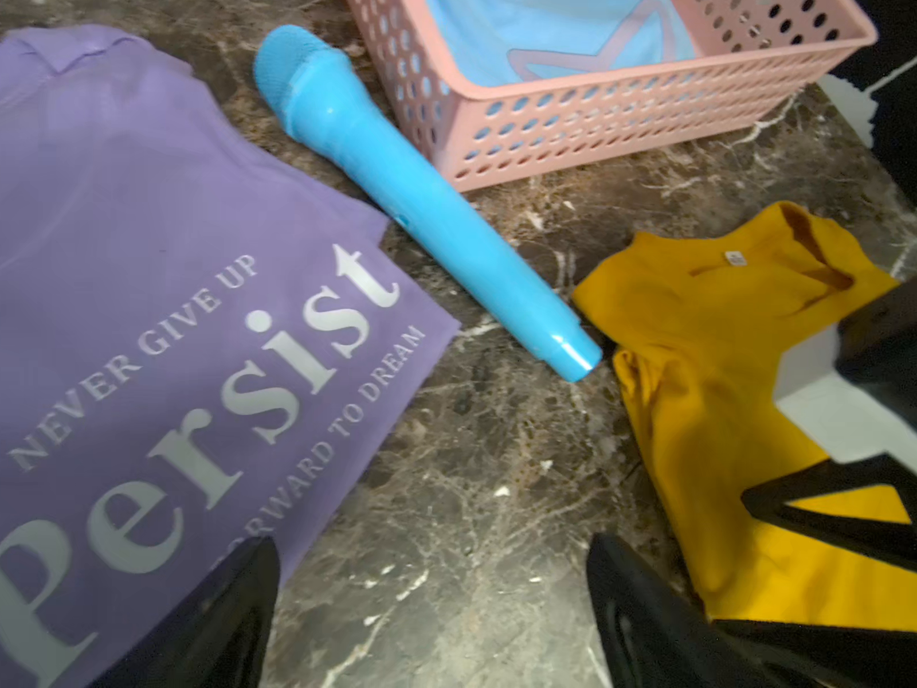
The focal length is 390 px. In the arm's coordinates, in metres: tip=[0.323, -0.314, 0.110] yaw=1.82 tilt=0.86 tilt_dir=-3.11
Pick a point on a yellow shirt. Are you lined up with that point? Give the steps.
Yellow shirt: at (702, 321)
Spot straight below the gripper: (383, 524)
Offset right in the picture ≈ 0.186 m
Offset up in the picture ≈ 0.103 m
Picture right, in the arm's axes = (cos(yaw), sin(yaw)) = (cos(1.82), sin(1.82)) = (-0.247, 0.969)
Picture up, in the arm's axes = (-sin(yaw), cos(yaw)) = (-0.969, -0.247)
Move = offset right · picture right + offset up · picture up = 0.186 · (-0.247, 0.969) + 0.103 · (-0.969, -0.247) = (-0.146, 0.155) m
New position = tip + move = (0.323, -0.314) + (-0.146, 0.155) = (0.177, -0.159) m
Length of the move = √((-0.146)² + 0.155²) = 0.213 m
Lined up (within 0.02 m)? 0.213 ≥ 0.02, so no
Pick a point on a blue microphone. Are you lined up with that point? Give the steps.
Blue microphone: at (309, 84)
Spot straight below the gripper: (383, 524)
Offset right in the picture ≈ -0.051 m
Offset up in the picture ≈ 0.193 m
Picture right, in the arm's axes = (cos(yaw), sin(yaw)) = (cos(1.82), sin(1.82)) = (-0.247, 0.969)
Picture up, in the arm's axes = (-sin(yaw), cos(yaw)) = (-0.969, -0.247)
Move = offset right · picture right + offset up · picture up = -0.051 · (-0.247, 0.969) + 0.193 · (-0.969, -0.247) = (-0.174, -0.097) m
New position = tip + move = (0.323, -0.314) + (-0.174, -0.097) = (0.149, -0.411) m
Length of the move = √((-0.174)² + (-0.097)²) = 0.199 m
Lined up (within 0.02 m)? 0.199 ≥ 0.02, so no
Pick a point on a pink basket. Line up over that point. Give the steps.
Pink basket: at (508, 132)
Spot straight below the gripper: (383, 524)
Offset right in the picture ≈ 0.052 m
Offset up in the picture ≈ 0.179 m
Picture right, in the arm's axes = (cos(yaw), sin(yaw)) = (cos(1.82), sin(1.82)) = (-0.247, 0.969)
Picture up, in the arm's axes = (-sin(yaw), cos(yaw)) = (-0.969, -0.247)
Move = offset right · picture right + offset up · picture up = 0.052 · (-0.247, 0.969) + 0.179 · (-0.969, -0.247) = (-0.186, 0.006) m
New position = tip + move = (0.323, -0.314) + (-0.186, 0.006) = (0.137, -0.308) m
Length of the move = √((-0.186)² + 0.006²) = 0.186 m
Already lined up (within 0.02 m)? 0.186 ≥ 0.02, so no
